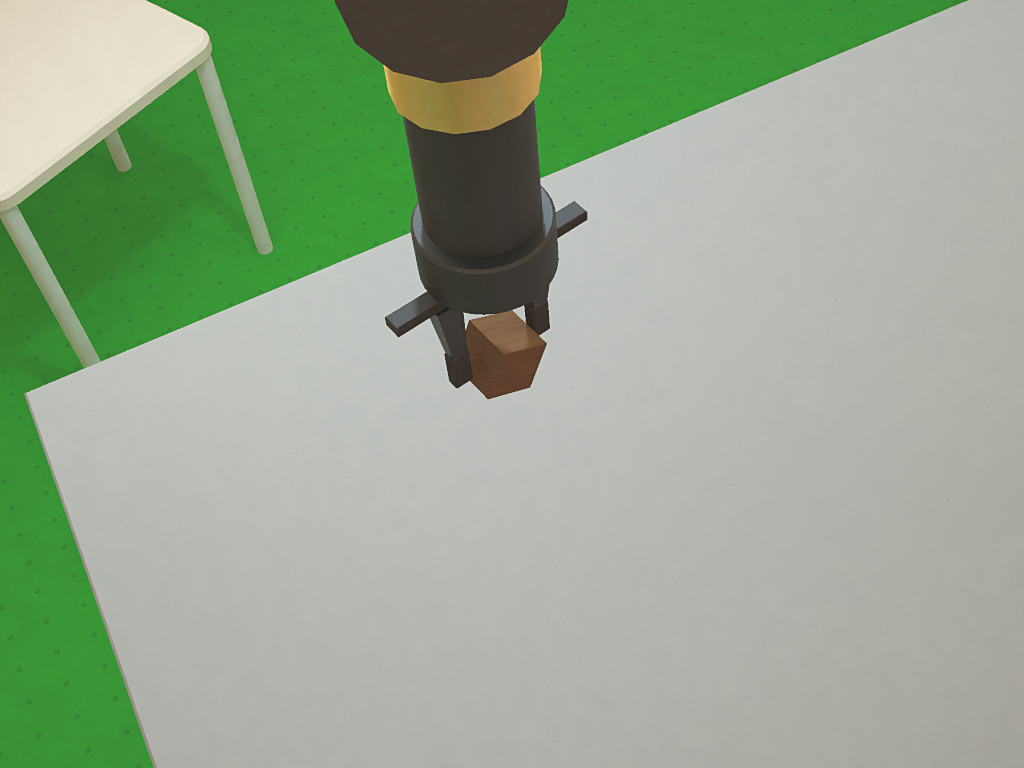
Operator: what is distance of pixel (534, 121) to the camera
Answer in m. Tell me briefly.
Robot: Somewhere near 0.48 m.
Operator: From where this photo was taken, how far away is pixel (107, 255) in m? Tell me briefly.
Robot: Looks like 2.31 m.
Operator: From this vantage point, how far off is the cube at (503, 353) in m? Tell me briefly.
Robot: 0.58 m or so.
